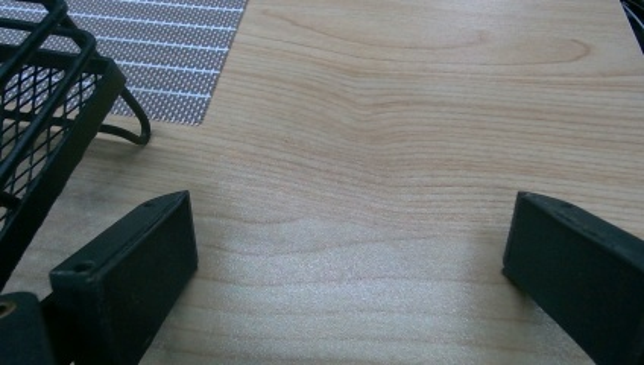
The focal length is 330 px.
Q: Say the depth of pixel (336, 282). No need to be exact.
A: 9 centimeters.
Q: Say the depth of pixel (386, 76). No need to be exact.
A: 13 centimeters.
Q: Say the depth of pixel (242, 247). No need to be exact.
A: 10 centimeters.
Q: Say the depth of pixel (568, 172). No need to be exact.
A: 11 centimeters.
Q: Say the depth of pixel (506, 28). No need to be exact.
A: 14 centimeters.
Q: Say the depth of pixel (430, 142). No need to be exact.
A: 12 centimeters.
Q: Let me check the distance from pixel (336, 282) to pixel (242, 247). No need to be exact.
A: 3 centimeters.
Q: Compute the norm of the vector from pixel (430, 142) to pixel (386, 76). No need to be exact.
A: 3 centimeters.
